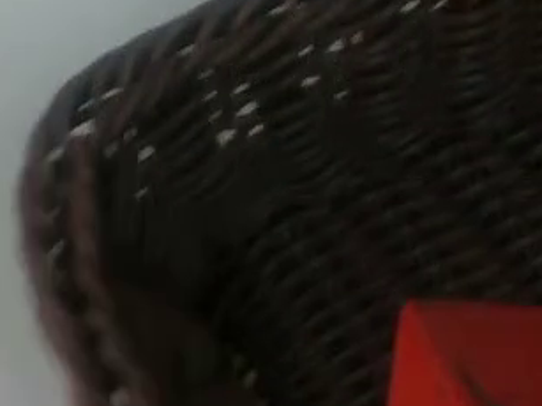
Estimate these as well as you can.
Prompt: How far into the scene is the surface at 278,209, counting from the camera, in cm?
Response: About 26.3cm from the camera.

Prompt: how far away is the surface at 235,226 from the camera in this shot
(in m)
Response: Its depth is about 0.258m.

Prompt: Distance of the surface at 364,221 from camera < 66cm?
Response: Yes

